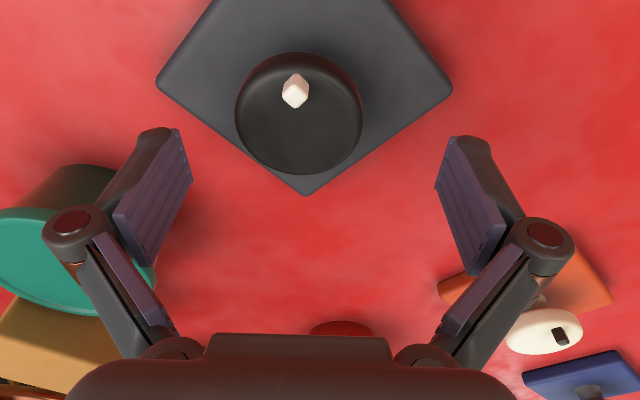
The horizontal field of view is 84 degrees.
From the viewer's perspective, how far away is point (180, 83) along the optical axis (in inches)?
6.94

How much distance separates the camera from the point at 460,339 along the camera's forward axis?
0.254 feet

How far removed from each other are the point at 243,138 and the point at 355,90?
0.053 meters

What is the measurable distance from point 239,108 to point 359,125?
0.051 m

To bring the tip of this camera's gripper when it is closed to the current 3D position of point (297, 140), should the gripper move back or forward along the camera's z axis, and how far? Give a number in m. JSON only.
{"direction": "forward", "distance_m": 0.021}

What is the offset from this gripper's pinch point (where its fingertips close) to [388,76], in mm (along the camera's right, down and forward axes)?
(35, -43, 36)

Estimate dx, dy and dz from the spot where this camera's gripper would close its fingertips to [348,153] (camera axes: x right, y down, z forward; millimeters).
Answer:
(15, -5, 25)

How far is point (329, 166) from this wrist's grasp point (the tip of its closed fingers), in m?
0.031

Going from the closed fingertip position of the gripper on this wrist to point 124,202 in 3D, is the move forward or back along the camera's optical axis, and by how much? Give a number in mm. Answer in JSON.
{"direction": "back", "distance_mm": 36}

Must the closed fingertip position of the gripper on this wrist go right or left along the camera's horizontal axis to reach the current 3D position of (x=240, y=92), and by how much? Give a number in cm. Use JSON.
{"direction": "left", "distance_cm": 3.0}

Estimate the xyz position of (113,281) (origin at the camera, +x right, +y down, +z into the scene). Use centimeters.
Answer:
(-4.7, 1.9, 8.1)

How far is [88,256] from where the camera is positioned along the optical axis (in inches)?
3.55

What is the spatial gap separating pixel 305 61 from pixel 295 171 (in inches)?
2.03

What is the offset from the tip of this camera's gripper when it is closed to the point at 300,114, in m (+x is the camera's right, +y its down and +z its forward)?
(-0.006, -0.019, 0.012)

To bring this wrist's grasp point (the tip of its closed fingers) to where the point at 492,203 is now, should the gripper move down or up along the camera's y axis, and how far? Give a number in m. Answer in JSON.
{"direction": "down", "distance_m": 0.017}

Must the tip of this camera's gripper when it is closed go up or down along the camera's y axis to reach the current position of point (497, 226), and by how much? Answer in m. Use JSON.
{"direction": "down", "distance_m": 0.023}

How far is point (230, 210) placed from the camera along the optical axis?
26.4 centimetres

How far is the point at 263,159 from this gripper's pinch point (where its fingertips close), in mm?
37

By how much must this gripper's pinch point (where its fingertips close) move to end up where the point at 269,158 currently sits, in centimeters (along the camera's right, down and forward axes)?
(-2.1, -0.3, 2.8)

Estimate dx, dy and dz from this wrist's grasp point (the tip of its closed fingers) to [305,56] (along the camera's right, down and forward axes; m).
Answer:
(-0.003, -0.040, 0.003)
